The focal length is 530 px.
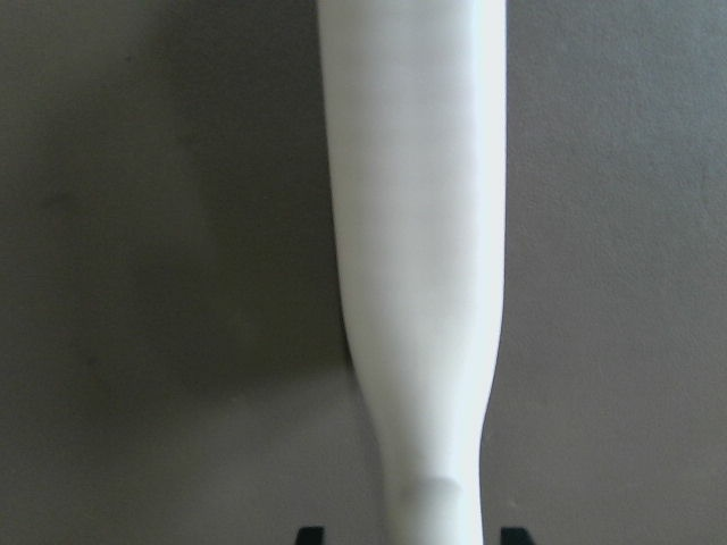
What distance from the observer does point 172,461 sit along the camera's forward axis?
19.7cm

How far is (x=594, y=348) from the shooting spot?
0.185m

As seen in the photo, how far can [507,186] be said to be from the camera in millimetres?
175

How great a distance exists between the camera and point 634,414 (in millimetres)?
190

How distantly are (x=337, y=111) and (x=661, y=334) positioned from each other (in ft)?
0.466

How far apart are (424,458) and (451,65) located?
0.081m

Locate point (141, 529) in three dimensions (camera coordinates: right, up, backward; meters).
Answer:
(-0.087, -0.100, -0.203)

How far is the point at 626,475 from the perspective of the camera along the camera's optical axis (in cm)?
19.5

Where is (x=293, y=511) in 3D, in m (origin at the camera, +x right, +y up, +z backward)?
(-0.027, -0.092, -0.200)

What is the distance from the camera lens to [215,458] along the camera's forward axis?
0.644 feet

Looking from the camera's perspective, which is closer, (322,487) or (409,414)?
(409,414)

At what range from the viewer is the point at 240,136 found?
6.80 inches

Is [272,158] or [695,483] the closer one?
[272,158]

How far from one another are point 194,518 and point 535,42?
0.683ft

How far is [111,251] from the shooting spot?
0.181m

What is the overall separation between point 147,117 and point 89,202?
0.036 metres

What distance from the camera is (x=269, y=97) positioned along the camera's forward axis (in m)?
0.170

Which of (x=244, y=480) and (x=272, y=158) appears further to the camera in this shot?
(x=244, y=480)

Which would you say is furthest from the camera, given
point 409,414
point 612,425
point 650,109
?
point 612,425

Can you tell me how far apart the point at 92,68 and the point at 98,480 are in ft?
0.488

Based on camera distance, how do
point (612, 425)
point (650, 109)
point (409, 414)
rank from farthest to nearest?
1. point (612, 425)
2. point (650, 109)
3. point (409, 414)

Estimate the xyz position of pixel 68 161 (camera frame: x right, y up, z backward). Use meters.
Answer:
(-0.099, 0.036, -0.175)
